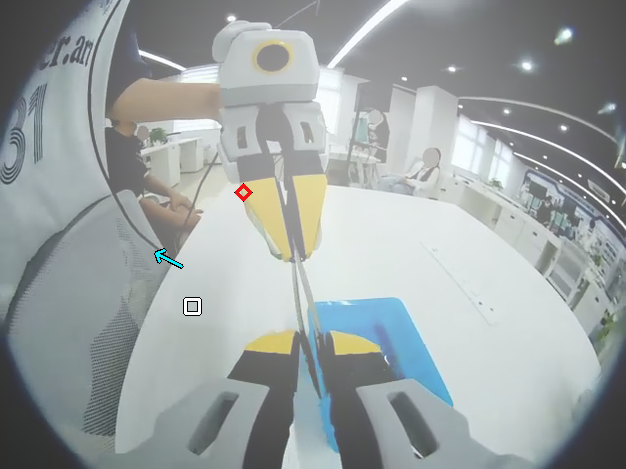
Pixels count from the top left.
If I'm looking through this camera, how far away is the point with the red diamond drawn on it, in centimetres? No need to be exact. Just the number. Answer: 11
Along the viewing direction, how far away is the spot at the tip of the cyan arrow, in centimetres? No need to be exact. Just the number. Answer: 29
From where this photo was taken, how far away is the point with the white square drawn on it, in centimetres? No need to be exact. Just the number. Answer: 25
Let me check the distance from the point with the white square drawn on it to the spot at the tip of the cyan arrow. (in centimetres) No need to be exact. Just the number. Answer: 14
